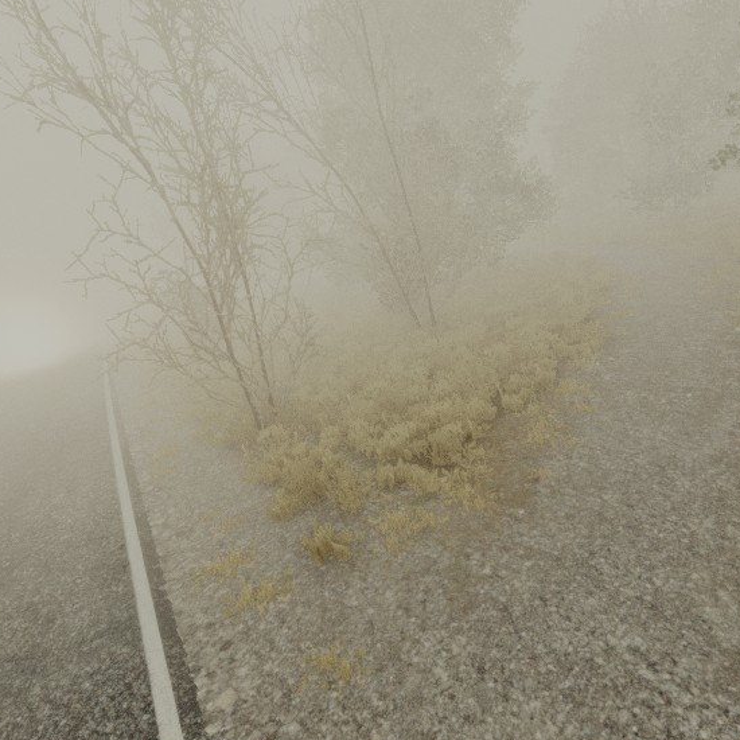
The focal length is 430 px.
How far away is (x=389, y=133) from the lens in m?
13.2

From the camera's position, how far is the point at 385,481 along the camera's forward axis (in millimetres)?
6742

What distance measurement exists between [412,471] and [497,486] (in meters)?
1.32

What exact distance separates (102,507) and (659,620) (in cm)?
859

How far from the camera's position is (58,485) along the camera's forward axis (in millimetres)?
9261

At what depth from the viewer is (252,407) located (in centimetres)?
944

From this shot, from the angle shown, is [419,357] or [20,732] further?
[419,357]

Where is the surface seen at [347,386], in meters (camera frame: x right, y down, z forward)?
(-0.55, 0.46, 11.16)

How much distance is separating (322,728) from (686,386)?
794 centimetres

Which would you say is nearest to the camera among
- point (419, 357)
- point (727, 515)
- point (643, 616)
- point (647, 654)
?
point (647, 654)

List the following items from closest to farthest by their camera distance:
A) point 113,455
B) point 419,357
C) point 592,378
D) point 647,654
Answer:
point 647,654, point 592,378, point 113,455, point 419,357

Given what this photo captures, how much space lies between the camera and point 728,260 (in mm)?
14676

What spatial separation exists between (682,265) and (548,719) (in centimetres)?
1712

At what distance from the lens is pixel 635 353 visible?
949cm

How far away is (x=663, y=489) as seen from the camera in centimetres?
543

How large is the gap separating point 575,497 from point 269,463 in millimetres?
5260

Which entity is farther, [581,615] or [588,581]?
[588,581]

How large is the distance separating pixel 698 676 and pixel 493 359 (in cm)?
730

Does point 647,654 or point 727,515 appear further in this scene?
point 727,515

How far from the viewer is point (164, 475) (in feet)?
29.4

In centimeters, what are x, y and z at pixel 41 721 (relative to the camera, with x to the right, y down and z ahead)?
(-312, 336, 410)

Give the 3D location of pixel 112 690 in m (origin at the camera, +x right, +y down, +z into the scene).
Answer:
(-2.55, 3.19, 4.26)

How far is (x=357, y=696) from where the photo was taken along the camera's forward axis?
12.4 ft
